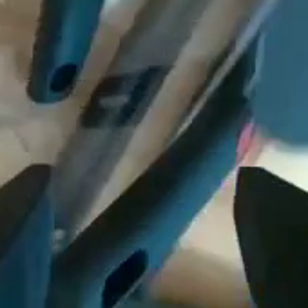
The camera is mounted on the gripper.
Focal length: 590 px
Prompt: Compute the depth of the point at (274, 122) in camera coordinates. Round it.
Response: About 33 centimeters

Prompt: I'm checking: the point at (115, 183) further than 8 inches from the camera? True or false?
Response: True

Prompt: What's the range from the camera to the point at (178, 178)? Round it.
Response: About 28 centimeters

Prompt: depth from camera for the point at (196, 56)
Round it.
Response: About 29 centimeters

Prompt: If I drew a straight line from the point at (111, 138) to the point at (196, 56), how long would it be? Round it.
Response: About 6 centimeters

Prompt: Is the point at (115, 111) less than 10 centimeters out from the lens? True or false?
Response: False

